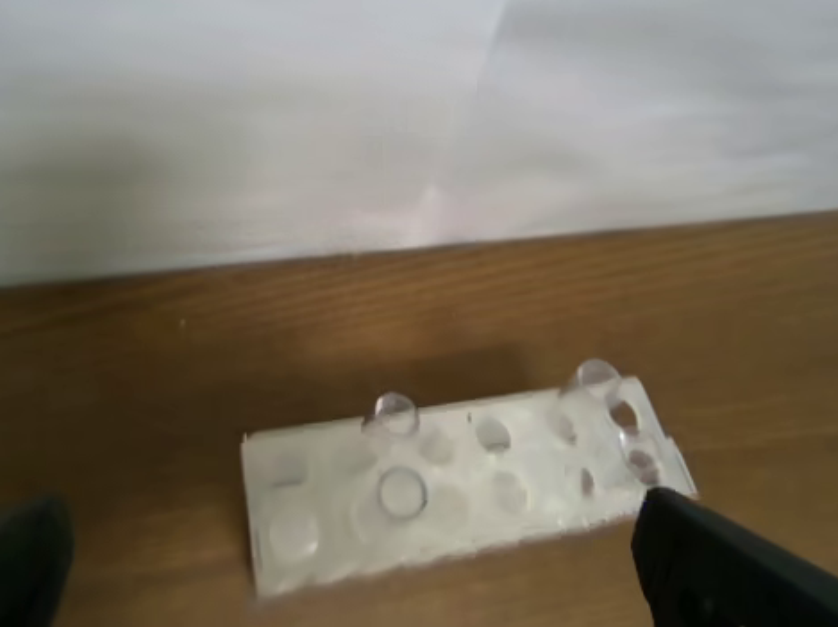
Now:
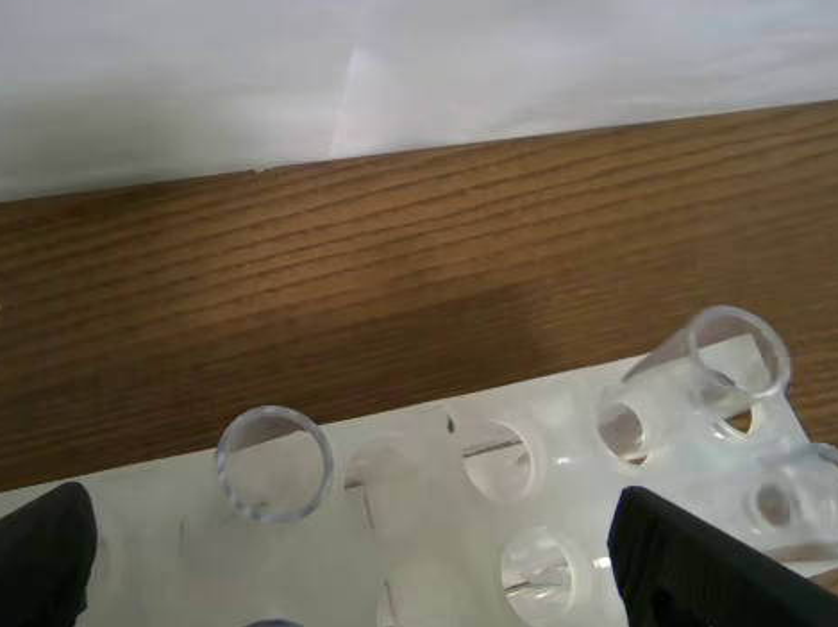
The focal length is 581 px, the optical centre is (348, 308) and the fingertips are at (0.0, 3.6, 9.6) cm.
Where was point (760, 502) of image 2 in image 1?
[631, 458]
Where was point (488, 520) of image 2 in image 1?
[488, 469]
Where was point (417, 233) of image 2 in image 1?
[458, 302]
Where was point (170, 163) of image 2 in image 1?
[298, 249]
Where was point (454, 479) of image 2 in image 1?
[473, 446]
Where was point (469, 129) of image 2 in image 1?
[497, 232]
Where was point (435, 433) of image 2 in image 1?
[461, 421]
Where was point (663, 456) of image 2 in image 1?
[583, 443]
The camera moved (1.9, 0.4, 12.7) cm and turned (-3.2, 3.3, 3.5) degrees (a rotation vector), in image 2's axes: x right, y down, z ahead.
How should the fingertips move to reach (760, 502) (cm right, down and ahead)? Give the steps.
Same point in image 1: (631, 458)
Lens distortion: small
Corrected for the turn = (631, 458) rotated by (3.2, -3.3, -3.5) degrees = (595, 405)
Parallax in x = 595 - 760 = -165 px
Pixels from centre = 595 - 348 = 247 px
Depth = (focal length * move right - pixels from centre * move ahead) / parallax = (581 * 1.9 - 247 * 12.7) / (-165) = (1103.9 - 3136.9) / (-165) = -2033 / (-165) = 12.3 cm
Right of the camera = (x - centre x) * depth / focal length = (760 - 348) * 12.3 / 581 = 8.7 cm
Down from the camera = (y - centre y) * depth / focal length = (502 - 308) * 12.3 / 581 = 4.1 cm
Offset = (right, down, depth) - fingertips = (8.7, 4.1, 12.3) - (0.0, 3.6, 9.6) = (8.7, 0.5, 2.7) cm
If I closed now, would that point be between the fingertips? no
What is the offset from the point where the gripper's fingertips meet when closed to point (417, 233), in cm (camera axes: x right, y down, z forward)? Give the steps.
Same point in image 1: (458, 302)
Lens distortion: small
Corrected for the turn = (458, 302) rotated by (3.2, -3.3, -3.5) degrees = (422, 264)
Parallax in y = 264 - 233 = 31 px
Pixels from centre = 264 - 308 = -44 px
Depth = (focal length * move down - pixels from centre * move ahead) / parallax = (581 * 0.4 - (-44) * 12.7) / 31 = (232.4 - (-558.8)) / 31 = 791.2 / 31 = 25.5 cm
Right of the camera = (x - centre x) * depth / focal length = (417 - 348) * 25.5 / 581 = 3.0 cm
Down from the camera = (y - centre y) * depth / focal length = (233 - 308) * 25.5 / 581 = -3.3 cm
Offset = (right, down, depth) - fingertips = (3.0, -3.3, 25.5) - (0.0, 3.6, 9.6) = (3.0, -6.9, 15.9) cm
If I closed now, would that point be between the fingertips? no
